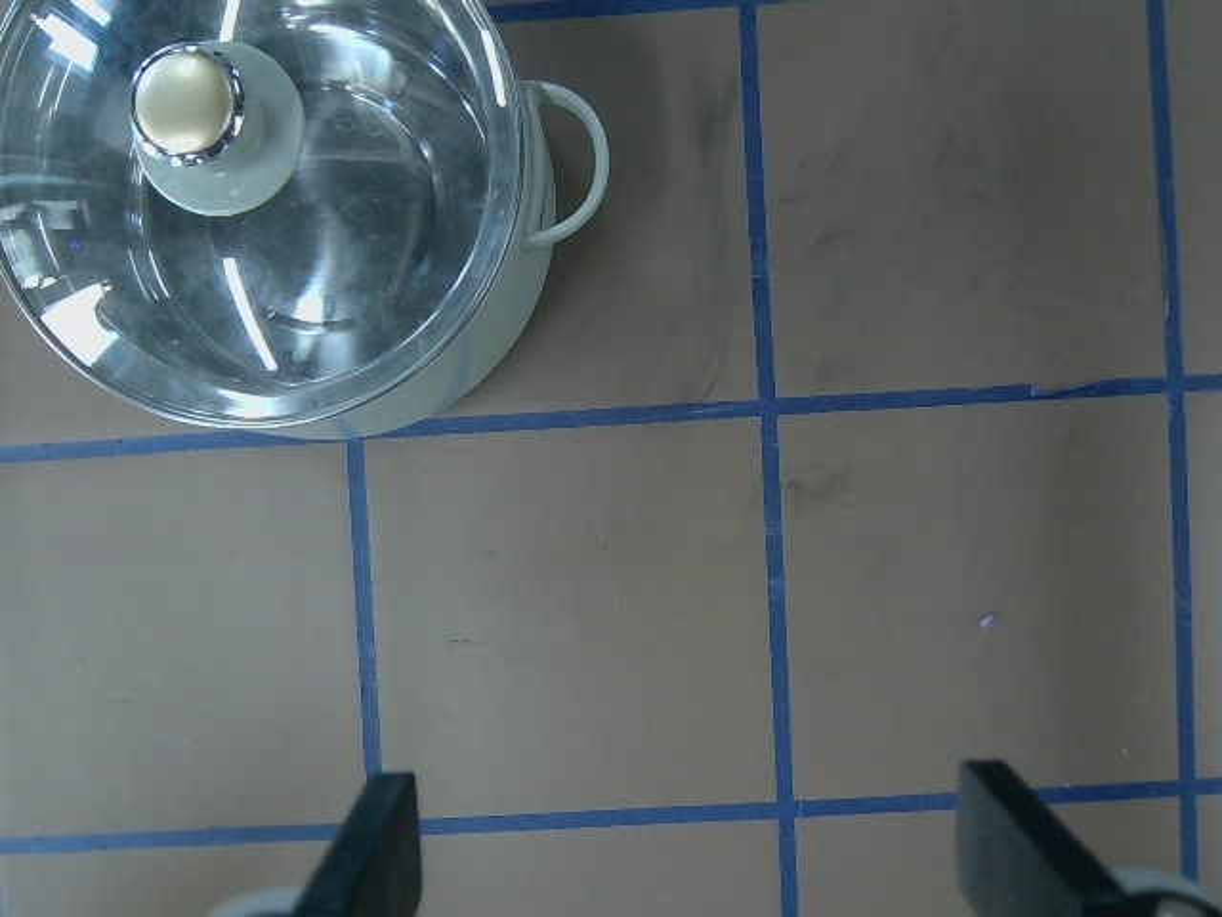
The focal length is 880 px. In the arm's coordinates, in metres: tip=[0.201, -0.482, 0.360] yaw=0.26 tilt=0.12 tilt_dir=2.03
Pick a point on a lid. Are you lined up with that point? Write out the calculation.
Lid: pixel (405, 94)
Where the gripper would land: (653, 572)
Error right in the picture ≈ -0.123 m
Error up in the picture ≈ 0.254 m
Picture right, in the arm's axes = (cos(yaw), sin(yaw)) = (cos(0.26), sin(0.26)) = (0.966, 0.257)
Picture up, in the arm's axes = (-sin(yaw), cos(yaw)) = (-0.257, 0.966)
Move = error right · picture right + error up · picture up = -0.123 · (0.966, 0.257) + 0.254 · (-0.257, 0.966) = (-0.184, 0.214) m
Target = tip + move = (0.201, -0.482) + (-0.184, 0.214) = (0.017, -0.268) m
Length of the move = √((-0.184)² + 0.214²) = 0.282 m
Lined up (within 0.02 m)? 0.282 ≥ 0.02, so no
